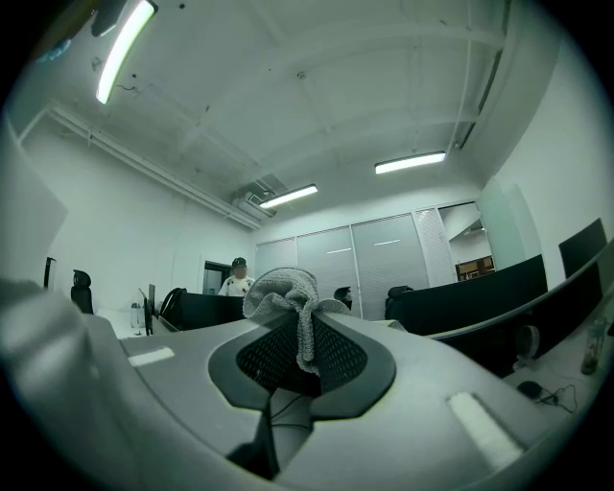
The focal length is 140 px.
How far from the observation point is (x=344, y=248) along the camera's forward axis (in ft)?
8.73

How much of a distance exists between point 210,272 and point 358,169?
4.14 meters

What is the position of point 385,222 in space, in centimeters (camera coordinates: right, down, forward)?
(142.7, -31.9, 245.1)

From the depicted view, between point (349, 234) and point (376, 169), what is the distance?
1.24 m

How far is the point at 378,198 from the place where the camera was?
2.61 metres

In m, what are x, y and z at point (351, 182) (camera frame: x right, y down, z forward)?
(0.960, -1.247, 2.932)

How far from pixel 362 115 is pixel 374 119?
0.23 meters

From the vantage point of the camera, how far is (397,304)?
165.5cm

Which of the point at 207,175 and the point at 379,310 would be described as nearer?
the point at 379,310

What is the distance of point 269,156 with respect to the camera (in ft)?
8.38

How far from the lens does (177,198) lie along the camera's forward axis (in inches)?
83.79

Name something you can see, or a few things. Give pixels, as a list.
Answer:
- grey cloth (285, 294)

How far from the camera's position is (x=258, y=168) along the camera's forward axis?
8.800 feet

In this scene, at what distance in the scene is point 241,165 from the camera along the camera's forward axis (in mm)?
2606

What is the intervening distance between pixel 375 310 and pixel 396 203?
1952 mm

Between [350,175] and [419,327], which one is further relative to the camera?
[350,175]

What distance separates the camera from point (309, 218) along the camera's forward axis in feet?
10.41

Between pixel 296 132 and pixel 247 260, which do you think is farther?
pixel 247 260
